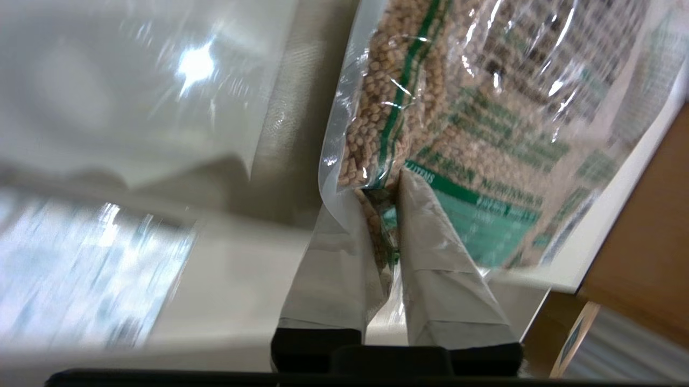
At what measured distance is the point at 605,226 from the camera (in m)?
0.561

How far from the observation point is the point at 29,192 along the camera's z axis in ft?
0.629

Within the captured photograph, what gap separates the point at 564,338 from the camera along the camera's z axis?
0.963 metres

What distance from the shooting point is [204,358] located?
1.077ft

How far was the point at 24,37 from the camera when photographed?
0.602 ft
